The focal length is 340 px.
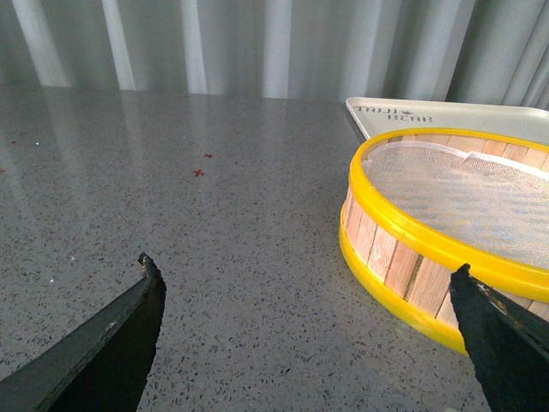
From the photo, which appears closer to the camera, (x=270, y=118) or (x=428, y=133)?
(x=428, y=133)

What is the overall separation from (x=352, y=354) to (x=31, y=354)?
18.3 centimetres

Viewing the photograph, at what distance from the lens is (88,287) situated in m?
0.23

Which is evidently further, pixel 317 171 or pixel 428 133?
pixel 317 171

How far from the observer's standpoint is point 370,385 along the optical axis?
184 mm

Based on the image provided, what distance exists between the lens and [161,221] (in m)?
0.30

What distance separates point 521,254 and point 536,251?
0.01m

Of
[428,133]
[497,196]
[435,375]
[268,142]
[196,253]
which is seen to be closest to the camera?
[435,375]

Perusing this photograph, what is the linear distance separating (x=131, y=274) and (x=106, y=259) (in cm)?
2.8

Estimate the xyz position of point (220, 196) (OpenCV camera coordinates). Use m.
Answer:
(-0.055, -0.015, 0.348)

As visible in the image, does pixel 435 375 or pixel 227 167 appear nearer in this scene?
pixel 435 375

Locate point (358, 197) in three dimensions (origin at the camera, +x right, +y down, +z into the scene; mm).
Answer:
(59, -9, 239)

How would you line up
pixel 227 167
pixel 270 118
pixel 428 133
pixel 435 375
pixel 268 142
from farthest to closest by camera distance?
1. pixel 270 118
2. pixel 268 142
3. pixel 227 167
4. pixel 428 133
5. pixel 435 375

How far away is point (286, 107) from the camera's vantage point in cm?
63.7

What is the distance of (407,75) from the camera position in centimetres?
68.0

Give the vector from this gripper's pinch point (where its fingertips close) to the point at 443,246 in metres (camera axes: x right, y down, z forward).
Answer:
(0.082, 0.001, 0.083)

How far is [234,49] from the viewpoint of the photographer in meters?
0.65

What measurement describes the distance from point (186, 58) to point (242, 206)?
1.465 feet

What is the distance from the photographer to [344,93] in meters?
0.69

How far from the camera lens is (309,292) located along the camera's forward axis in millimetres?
240

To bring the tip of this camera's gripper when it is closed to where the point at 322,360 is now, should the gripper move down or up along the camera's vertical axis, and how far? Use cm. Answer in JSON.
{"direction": "down", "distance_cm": 6.7}

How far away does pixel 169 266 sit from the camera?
25.6 cm

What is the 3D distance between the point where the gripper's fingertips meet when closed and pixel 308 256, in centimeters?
17.3

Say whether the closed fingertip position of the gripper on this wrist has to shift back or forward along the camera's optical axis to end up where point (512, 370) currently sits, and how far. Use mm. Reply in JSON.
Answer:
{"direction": "back", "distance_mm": 25}

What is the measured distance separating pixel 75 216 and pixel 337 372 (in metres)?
0.26

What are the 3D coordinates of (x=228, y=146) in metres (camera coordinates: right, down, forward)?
(-0.061, -0.087, 0.461)

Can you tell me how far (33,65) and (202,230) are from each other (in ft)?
2.03
